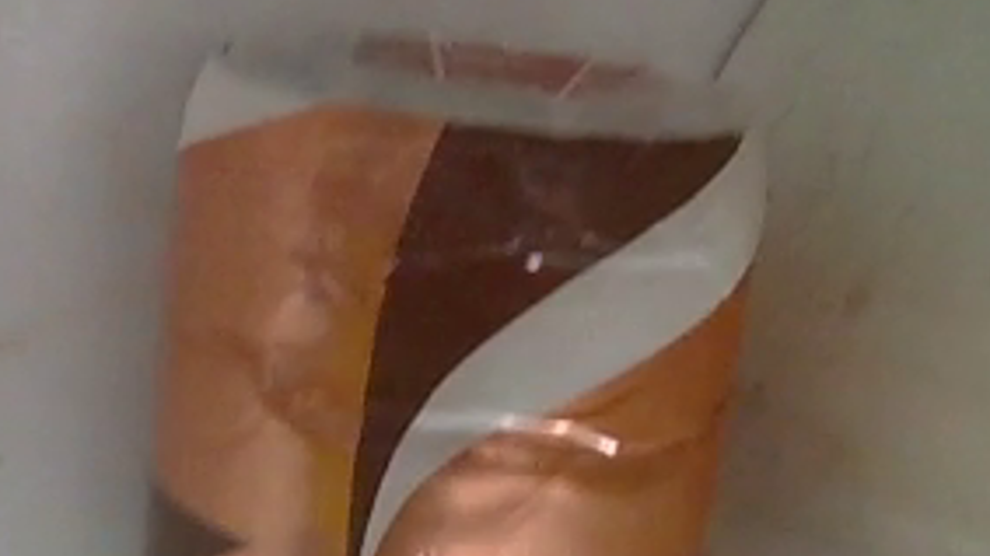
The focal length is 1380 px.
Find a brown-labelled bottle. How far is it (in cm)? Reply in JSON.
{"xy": [446, 459], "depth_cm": 11.9}
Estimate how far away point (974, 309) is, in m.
0.133
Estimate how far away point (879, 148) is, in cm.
15.4
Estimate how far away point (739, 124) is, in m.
0.130
